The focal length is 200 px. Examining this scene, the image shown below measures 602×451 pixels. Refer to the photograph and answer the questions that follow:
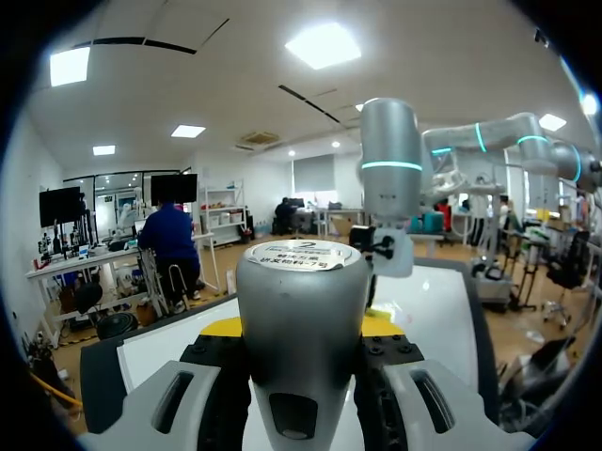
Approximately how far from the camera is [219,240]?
4779 millimetres

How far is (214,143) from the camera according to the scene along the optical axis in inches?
161.69

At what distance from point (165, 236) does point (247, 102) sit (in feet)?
7.864

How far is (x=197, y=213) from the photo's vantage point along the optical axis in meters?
4.557

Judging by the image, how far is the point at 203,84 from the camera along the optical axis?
5.853 ft

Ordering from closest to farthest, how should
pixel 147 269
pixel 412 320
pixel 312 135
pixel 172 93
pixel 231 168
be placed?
pixel 412 320 → pixel 147 269 → pixel 172 93 → pixel 312 135 → pixel 231 168

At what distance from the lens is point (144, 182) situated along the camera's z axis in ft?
13.541

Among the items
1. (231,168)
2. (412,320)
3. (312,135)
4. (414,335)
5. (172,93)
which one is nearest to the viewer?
(414,335)

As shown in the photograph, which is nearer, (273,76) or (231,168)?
(273,76)

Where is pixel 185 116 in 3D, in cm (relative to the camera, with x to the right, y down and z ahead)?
(-205.1, -197.8, 252.0)

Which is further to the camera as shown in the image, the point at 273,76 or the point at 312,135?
the point at 312,135

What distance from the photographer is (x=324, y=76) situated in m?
1.965

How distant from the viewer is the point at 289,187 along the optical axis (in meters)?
6.365

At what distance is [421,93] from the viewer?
2.048 meters

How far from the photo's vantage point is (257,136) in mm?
4092

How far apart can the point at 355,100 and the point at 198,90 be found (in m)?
2.352

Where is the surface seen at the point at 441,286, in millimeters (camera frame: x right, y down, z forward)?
(424, 168, 503)

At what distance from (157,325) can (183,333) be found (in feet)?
0.290

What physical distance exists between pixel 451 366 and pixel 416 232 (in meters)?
1.528

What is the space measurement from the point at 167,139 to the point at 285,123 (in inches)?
102.11

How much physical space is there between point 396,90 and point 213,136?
3.690 metres

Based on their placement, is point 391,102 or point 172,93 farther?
point 172,93

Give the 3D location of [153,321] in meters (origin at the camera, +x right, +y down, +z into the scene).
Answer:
(-1.489, 0.875, 1.380)
